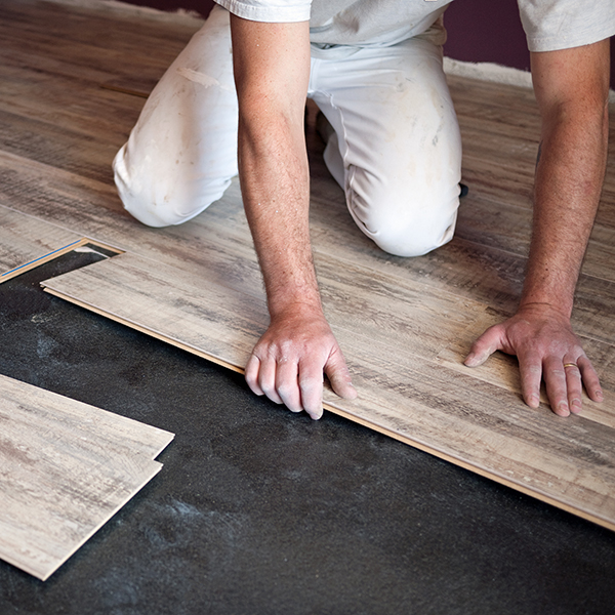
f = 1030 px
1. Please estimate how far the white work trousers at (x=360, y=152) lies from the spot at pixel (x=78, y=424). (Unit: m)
0.66 m.
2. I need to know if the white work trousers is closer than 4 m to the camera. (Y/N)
Y.
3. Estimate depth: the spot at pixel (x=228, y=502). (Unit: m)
1.17 m.
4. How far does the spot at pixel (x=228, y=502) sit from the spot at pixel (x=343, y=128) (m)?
0.74 m.
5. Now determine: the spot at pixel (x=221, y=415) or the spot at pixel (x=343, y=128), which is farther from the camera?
The spot at pixel (x=343, y=128).
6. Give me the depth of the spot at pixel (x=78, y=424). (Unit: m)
1.24 m.
